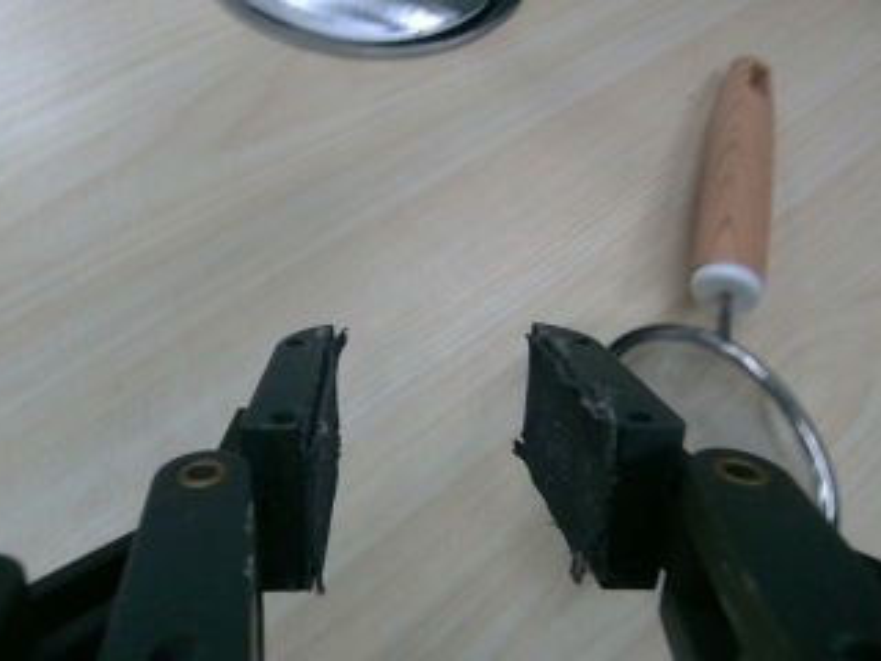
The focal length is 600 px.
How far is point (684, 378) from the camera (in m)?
0.19
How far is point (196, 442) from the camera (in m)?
0.16
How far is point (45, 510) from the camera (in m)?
0.15
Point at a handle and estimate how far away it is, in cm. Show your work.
Pixel: (730, 229)
Edges: (704, 178), (769, 186)
Apparent size = √((769 − 704)² + (186 − 178)²) = 65 px
Actual size ≈ 2.1 cm
Depth = focal length × actual size / apparent size = 600 × 2.1 / 65 = 19.4 cm
